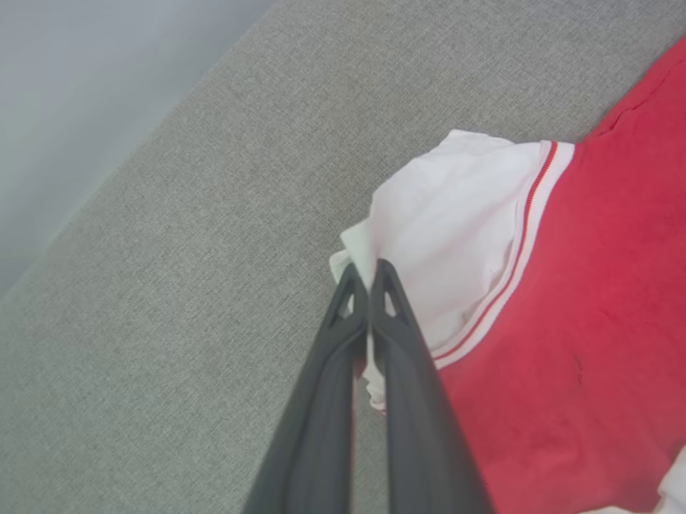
### how far is pixel (654, 165) from pixel (113, 273) in real life
Give it in cm. Digits only.
33.6

### Given pixel (654, 165) and pixel (102, 343), return the one closer to the camera.
pixel (654, 165)

### Given 10cm, is pixel (162, 478) nearer the camera than that? (yes/no)
No.

### Between pixel (162, 478) and pixel (552, 432), what's the distance (cm)? Digits only.
22.2

### What distance is pixel (113, 273) from the camera at (cm)? Digits only.
24.4

### Can you measure pixel (638, 103) to pixel (102, 343) (cm)? Digits only.
35.7

